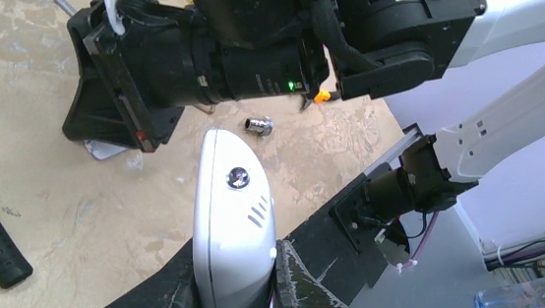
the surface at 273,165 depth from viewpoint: 51.1 centimeters
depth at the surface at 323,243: 51.0 centimeters
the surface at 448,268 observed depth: 70.6 centimeters
